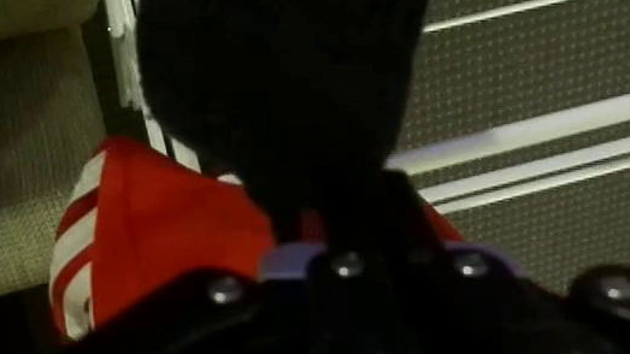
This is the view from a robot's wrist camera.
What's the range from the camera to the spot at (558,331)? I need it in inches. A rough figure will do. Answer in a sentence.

It's roughly 4 inches from the lens.

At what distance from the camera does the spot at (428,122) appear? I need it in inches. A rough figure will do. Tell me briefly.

64 inches or so.

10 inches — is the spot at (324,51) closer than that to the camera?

Yep.

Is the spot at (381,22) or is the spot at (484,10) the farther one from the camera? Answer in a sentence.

The spot at (484,10) is deeper.

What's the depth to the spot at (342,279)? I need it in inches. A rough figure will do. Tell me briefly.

About 5 inches.

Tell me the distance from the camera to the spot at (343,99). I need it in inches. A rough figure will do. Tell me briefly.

Depth: 6 inches.

